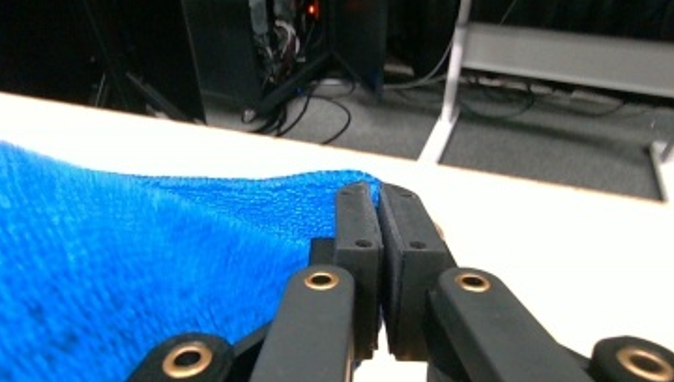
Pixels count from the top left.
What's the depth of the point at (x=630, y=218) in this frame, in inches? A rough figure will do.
The point at (x=630, y=218) sits 11 inches from the camera.

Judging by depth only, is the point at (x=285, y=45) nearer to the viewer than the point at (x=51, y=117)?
No

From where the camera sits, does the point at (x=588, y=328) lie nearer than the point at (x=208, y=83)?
Yes

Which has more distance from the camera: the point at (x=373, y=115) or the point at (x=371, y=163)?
Comparing how far the point at (x=371, y=163) and the point at (x=373, y=115) are from the camera, the farther is the point at (x=373, y=115).

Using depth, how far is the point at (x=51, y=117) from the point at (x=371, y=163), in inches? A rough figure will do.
In the real scene, the point at (x=51, y=117) and the point at (x=371, y=163) are separated by 14 inches, point to point.

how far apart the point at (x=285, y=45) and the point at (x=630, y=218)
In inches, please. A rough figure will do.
The 3D distance between the point at (x=285, y=45) and the point at (x=630, y=218) comes to 61 inches.

